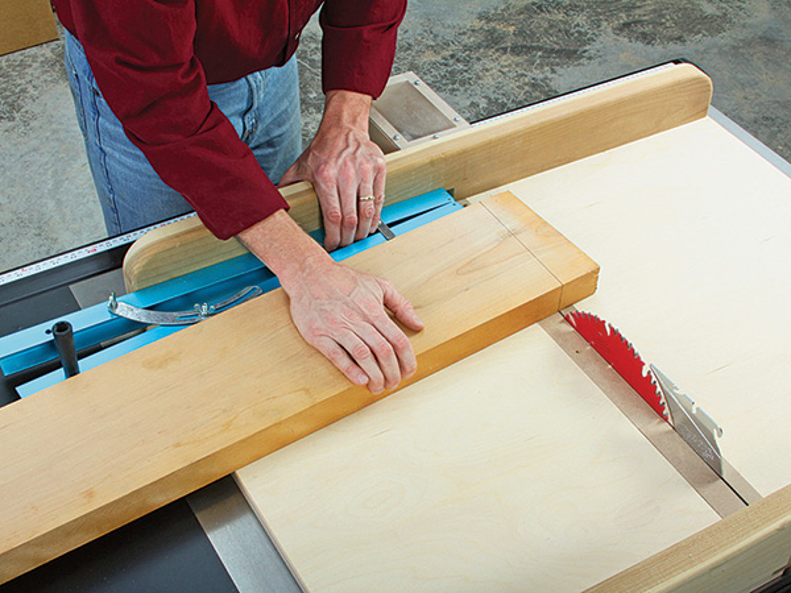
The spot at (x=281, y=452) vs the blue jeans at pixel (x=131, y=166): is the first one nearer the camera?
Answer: Yep
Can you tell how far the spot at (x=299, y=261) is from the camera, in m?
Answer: 1.635 metres
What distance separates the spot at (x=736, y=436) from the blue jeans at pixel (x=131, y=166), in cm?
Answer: 93.6 centimetres
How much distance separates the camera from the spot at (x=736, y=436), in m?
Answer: 1.536 metres
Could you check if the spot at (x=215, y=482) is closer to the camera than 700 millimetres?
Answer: Nope
